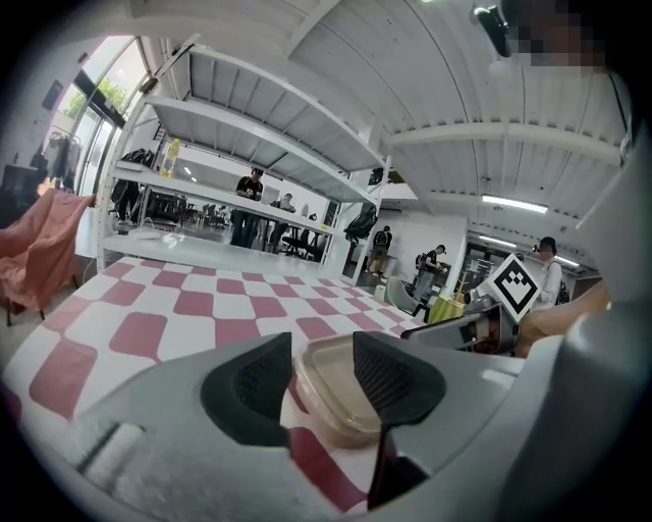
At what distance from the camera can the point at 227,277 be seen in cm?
37.0

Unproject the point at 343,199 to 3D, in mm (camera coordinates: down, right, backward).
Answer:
(-726, 217, -1783)

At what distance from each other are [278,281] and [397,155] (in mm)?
3212

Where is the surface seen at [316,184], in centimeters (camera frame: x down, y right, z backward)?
(-78.2, -9.9, -150.1)

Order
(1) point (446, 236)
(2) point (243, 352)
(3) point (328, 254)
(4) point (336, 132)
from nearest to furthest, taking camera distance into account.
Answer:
(2) point (243, 352) < (4) point (336, 132) < (3) point (328, 254) < (1) point (446, 236)

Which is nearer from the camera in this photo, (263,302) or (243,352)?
(243,352)

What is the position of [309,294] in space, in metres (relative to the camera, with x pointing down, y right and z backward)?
(0.102, -0.049, -0.439)

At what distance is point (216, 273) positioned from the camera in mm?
367

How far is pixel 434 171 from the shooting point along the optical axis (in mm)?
2646

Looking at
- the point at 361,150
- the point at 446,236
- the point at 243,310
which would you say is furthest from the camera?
the point at 446,236

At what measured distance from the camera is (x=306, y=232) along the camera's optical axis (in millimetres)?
3664

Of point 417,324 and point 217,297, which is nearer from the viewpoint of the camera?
point 217,297

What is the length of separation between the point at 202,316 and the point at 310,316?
203mm

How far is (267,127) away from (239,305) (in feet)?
5.771

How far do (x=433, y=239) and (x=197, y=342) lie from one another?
5586 millimetres

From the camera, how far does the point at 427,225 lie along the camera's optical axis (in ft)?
14.646

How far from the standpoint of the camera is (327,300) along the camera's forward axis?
432mm

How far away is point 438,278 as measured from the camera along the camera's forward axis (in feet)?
13.748

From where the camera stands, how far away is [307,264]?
5.543 feet

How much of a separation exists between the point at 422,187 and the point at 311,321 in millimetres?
4329

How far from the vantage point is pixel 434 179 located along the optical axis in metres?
2.927

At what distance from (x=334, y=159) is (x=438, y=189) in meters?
3.225
